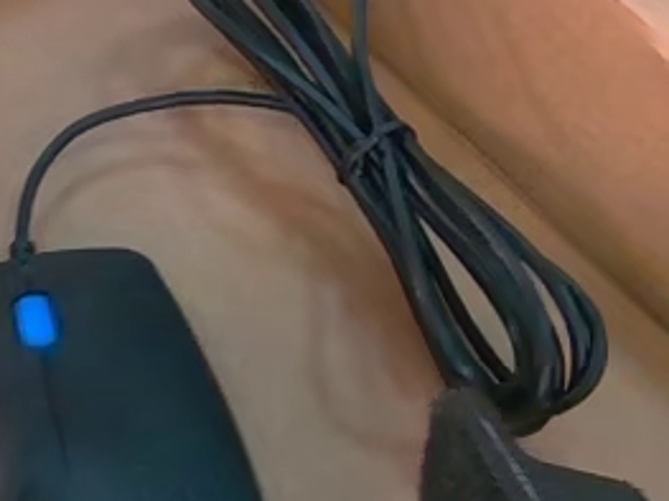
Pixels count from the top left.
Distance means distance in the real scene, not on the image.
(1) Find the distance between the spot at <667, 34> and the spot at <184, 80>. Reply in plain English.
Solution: The real-world distance between the spot at <667, 34> and the spot at <184, 80> is approximately 4.0 in.
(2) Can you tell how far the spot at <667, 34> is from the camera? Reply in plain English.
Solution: Looking through the camera, the spot at <667, 34> is about 8.6 in away.
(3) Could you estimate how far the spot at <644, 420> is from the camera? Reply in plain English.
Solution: The spot at <644, 420> is at a depth of 9.2 in.
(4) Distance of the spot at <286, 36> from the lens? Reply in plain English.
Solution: The spot at <286, 36> has a depth from the camera of 9.4 in.
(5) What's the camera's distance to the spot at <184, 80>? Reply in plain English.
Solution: In camera coordinates, the spot at <184, 80> has a depth of 10.4 in.
